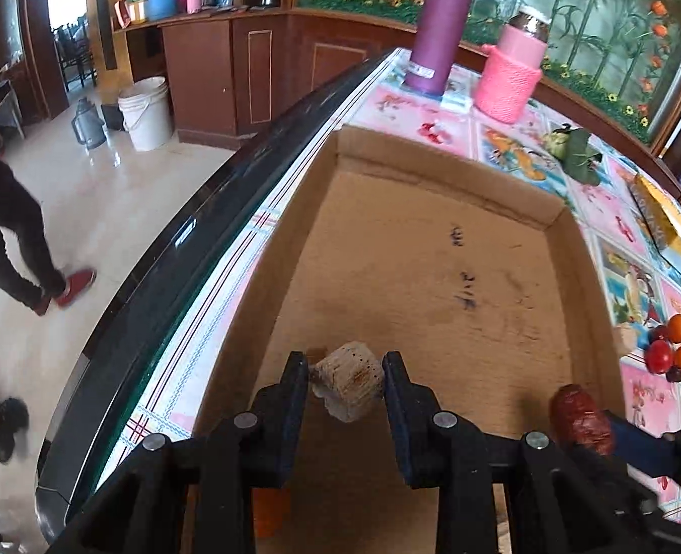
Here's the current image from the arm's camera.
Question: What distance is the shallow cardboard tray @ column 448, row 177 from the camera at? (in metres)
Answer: 0.224

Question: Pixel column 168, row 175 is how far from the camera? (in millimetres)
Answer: 1318

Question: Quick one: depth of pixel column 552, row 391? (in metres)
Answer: 0.148

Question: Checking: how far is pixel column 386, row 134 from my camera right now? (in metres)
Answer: 0.212

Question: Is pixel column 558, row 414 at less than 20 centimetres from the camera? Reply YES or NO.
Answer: YES

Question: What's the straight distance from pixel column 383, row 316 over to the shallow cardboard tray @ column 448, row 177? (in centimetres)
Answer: 13.0

